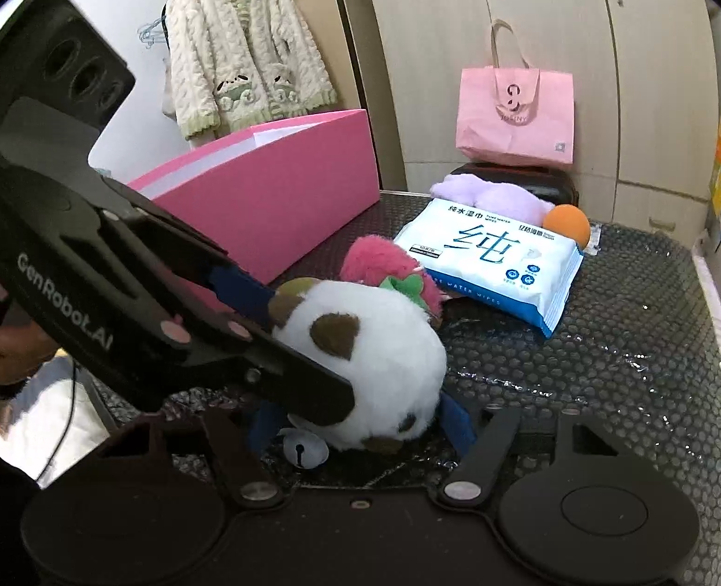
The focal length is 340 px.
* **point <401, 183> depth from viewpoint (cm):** 119
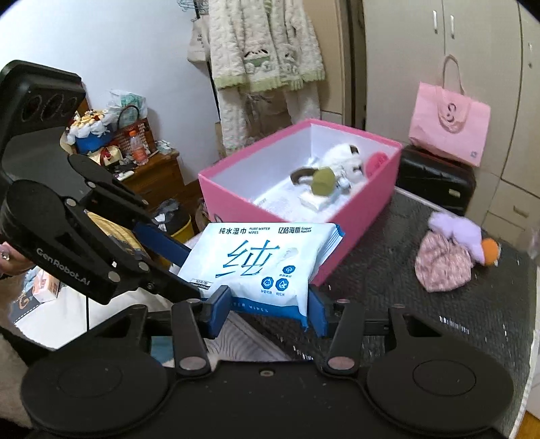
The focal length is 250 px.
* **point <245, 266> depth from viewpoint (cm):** 15
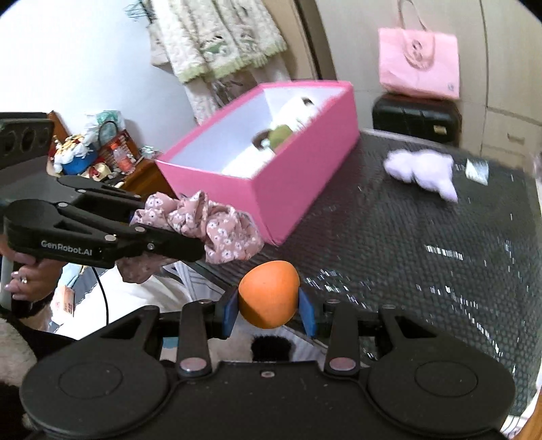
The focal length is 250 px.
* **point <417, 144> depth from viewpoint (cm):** 37
